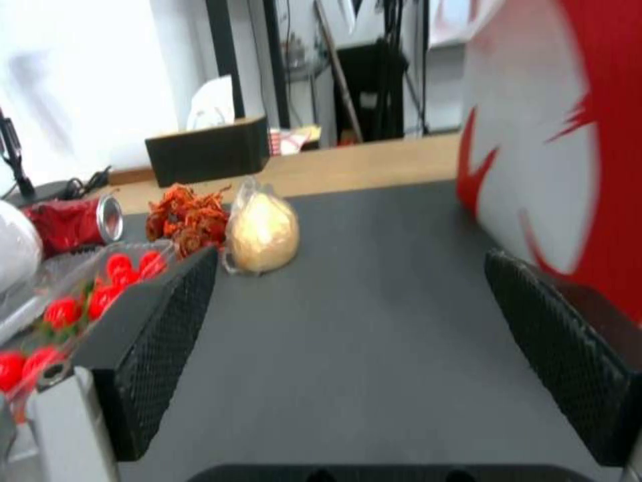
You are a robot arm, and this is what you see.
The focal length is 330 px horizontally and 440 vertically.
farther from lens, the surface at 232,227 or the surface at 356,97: surface at 356,97
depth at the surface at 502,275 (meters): 0.112
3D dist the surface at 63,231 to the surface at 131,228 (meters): 0.088
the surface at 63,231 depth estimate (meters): 0.454
